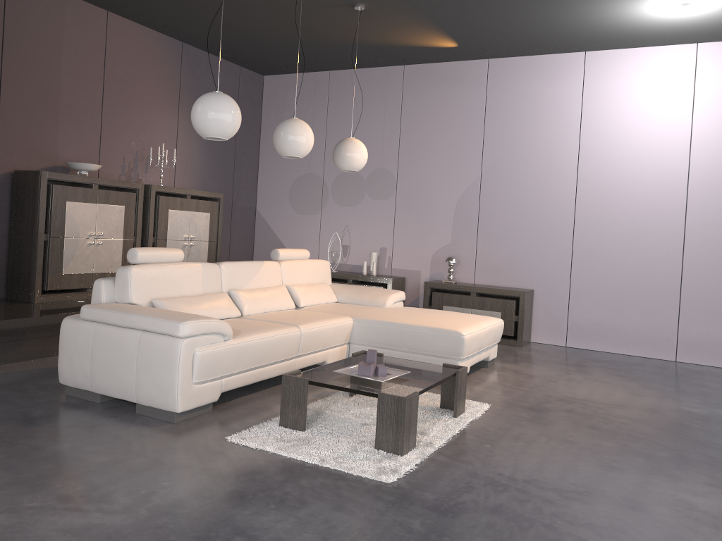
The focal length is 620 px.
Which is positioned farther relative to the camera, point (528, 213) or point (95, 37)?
point (528, 213)

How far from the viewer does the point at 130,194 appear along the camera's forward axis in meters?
5.83

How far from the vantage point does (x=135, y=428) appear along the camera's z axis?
309 cm

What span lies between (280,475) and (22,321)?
2.65m

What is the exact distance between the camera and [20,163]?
528 centimetres

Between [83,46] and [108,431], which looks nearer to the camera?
[108,431]

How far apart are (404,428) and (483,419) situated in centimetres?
89

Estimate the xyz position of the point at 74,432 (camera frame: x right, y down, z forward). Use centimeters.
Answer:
(-137, 92, 297)

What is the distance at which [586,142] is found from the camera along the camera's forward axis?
6.29m

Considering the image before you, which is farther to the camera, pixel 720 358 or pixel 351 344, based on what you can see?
pixel 720 358

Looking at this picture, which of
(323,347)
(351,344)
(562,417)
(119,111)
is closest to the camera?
(562,417)

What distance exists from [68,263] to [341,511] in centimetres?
390

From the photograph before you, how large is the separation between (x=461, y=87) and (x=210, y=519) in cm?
566

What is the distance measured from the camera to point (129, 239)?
5.84 m

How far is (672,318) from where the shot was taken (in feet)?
19.4

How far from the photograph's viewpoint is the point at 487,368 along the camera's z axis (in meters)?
5.04

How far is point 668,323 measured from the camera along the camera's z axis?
5920 millimetres

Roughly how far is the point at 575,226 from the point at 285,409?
13.7 ft

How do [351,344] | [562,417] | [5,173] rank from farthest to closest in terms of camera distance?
[5,173] > [351,344] > [562,417]

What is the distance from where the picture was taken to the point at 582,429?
3.54m

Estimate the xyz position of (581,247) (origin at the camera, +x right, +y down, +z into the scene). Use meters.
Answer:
(2.22, 0.08, 6.30)

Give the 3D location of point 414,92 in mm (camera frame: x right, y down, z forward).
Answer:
(619, -1689, 7169)

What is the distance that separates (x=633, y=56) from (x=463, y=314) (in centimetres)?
316
